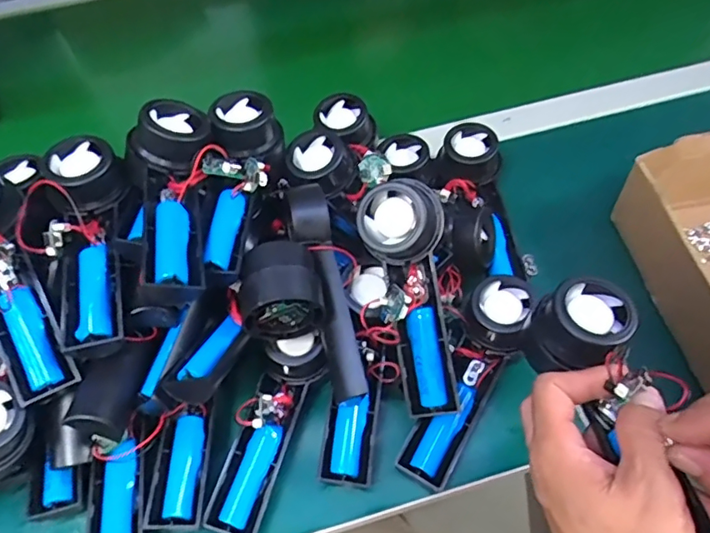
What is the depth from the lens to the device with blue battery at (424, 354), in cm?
37.1
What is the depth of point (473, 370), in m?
0.381
